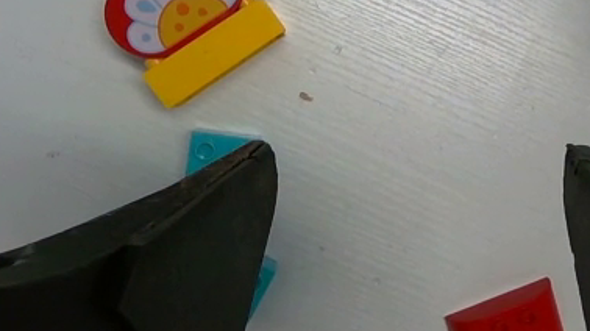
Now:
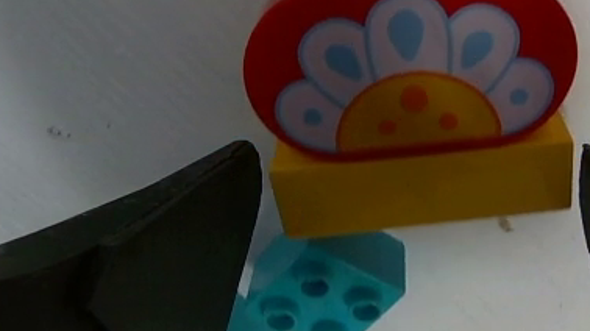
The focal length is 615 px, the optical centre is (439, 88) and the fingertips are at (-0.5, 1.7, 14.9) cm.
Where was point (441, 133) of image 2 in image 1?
[202, 19]
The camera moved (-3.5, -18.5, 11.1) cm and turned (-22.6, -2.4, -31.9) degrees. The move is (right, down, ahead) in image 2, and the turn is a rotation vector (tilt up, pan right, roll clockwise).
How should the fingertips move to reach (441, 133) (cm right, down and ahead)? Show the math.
Same point in image 1: (202, 19)
Lens distortion: small
With the camera's turn undone = (202, 19) rotated by (22.6, 2.4, 31.9) degrees = (348, -373)
Disparity in y = -373 - 133 = -506 px
Pixels from centre = -373 - 88 = -461 px
Depth = (focal length * move down - pixels from centre * move ahead) / disparity = (615 * (-18.5) - (-461) * 11.1) / (-506) = (-11377.5 - (-5117.1)) / (-506) = -6260.4 / (-506) = 12.4 cm
Right of the camera = (x - centre x) * depth / focal length = (441 - 439) * 12.4 / 615 = 0.0 cm
Down from the camera = (y - centre y) * depth / focal length = (133 - 88) * 12.4 / 615 = 0.9 cm
Offset = (right, down, depth) - fingertips = (0.0, 0.9, 12.4) - (-0.5, 1.7, 14.9) = (0.5, -0.8, -2.5) cm
Between the fingers? no
